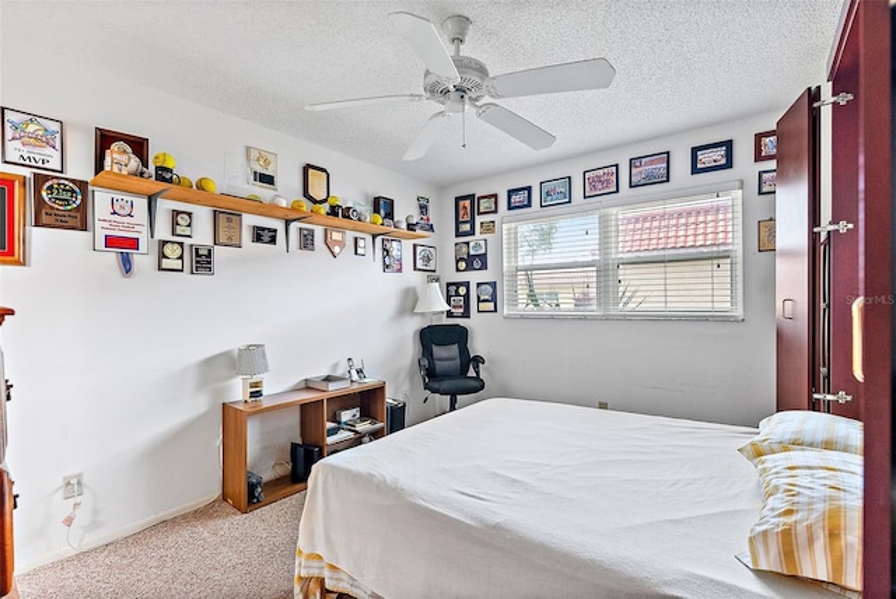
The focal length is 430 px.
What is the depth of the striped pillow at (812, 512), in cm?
100.3
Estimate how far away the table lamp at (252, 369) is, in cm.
275.2
